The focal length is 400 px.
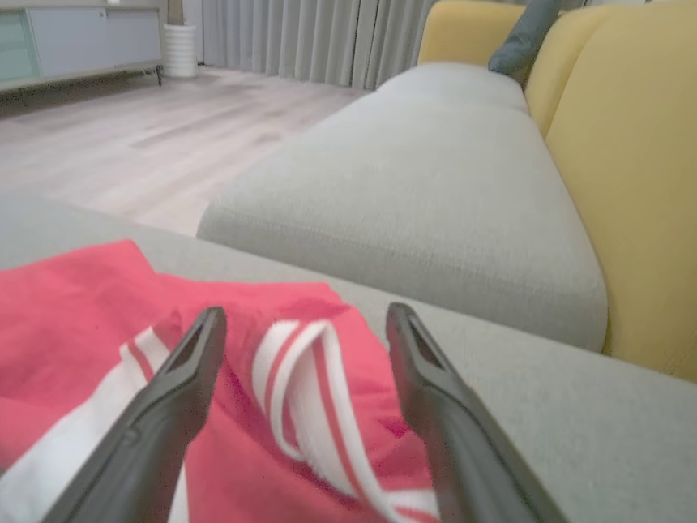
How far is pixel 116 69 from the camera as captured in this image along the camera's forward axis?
241.6 centimetres

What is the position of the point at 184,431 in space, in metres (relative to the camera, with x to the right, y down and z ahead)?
(-0.032, 0.034, 0.074)

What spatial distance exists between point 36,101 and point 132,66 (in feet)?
2.16

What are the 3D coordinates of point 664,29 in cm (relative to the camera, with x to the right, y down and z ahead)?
(51.1, -37.7, 70.6)

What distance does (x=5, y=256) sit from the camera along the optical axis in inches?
12.46

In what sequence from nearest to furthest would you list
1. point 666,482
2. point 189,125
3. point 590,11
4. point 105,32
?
1. point 666,482
2. point 590,11
3. point 189,125
4. point 105,32

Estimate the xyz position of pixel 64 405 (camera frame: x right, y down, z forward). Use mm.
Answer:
(-149, 75, 189)

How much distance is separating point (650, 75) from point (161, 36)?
3.04 meters

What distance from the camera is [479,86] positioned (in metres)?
1.64

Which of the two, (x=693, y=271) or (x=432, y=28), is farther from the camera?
(x=432, y=28)

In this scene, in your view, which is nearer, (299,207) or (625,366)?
(625,366)

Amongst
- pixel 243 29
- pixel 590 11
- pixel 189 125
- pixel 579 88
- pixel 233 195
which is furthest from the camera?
pixel 243 29

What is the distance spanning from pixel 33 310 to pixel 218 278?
14.4 cm

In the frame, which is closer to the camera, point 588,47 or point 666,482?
point 666,482

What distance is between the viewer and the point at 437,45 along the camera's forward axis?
2.49 metres

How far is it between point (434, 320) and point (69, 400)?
260 millimetres

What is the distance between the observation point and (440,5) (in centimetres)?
245.5

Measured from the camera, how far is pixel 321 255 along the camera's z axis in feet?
1.71

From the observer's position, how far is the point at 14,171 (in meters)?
1.33

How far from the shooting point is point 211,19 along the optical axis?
3613 millimetres

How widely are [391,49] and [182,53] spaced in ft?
5.42

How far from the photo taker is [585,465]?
22.6cm

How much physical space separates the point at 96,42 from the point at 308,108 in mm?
1315
